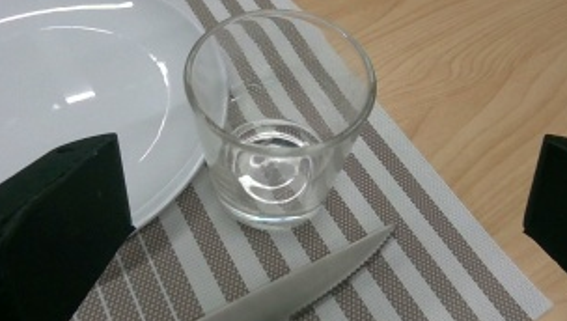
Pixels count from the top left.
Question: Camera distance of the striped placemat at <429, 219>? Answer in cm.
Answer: Estimated at 22.1 cm.

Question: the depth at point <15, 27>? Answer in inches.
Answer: 10.3 in or so.

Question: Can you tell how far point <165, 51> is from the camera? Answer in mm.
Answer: Somewhere near 263 mm.

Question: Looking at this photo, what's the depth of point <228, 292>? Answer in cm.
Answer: That's 19.4 cm.

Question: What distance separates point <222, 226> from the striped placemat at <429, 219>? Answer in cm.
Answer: Estimated: 11.3 cm.

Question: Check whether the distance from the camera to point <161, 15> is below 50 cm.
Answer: Yes

